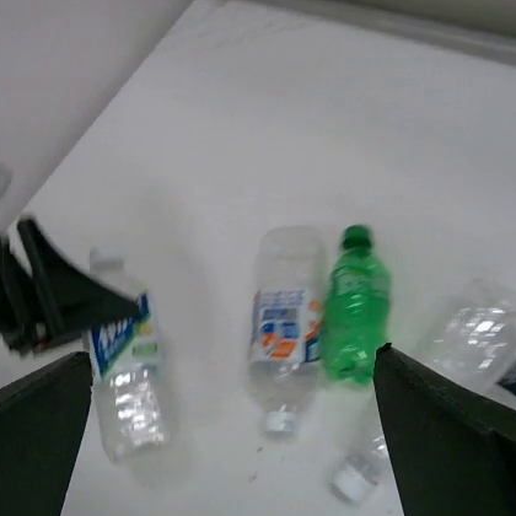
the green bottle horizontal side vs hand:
Right.
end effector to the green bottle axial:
19 centimetres.
